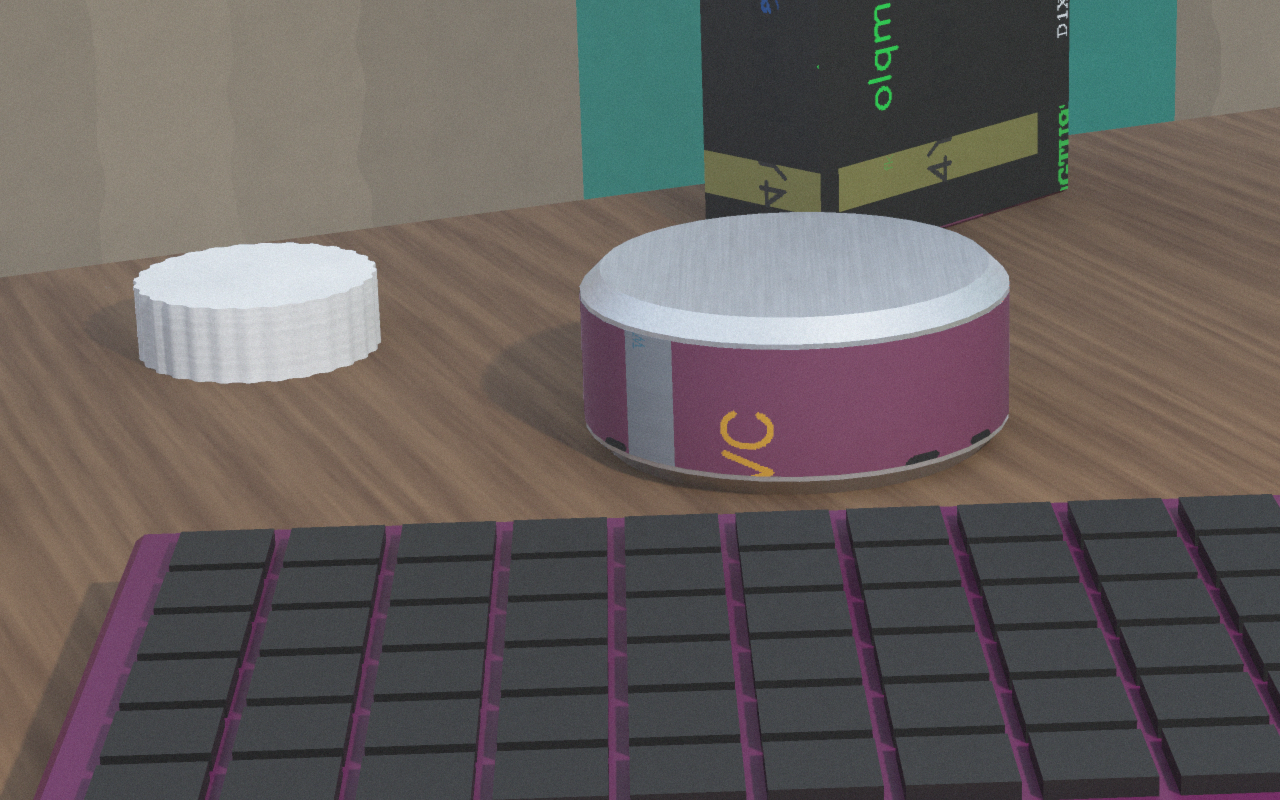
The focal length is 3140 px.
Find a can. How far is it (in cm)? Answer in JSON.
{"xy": [795, 351], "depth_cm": 58.2}
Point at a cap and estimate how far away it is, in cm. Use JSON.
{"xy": [257, 312], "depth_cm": 66.9}
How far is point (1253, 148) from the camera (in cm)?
84.3
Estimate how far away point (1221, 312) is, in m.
0.700
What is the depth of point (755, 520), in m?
0.534
